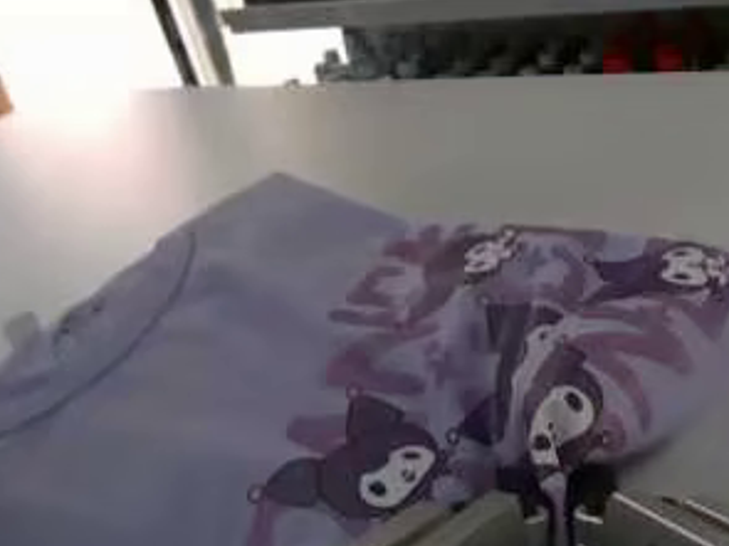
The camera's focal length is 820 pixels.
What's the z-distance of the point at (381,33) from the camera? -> About 156.2 cm.
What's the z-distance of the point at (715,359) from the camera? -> About 24.1 cm.
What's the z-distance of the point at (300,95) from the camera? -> About 65.3 cm.
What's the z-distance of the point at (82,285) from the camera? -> About 47.2 cm.
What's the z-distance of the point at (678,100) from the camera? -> About 46.6 cm.
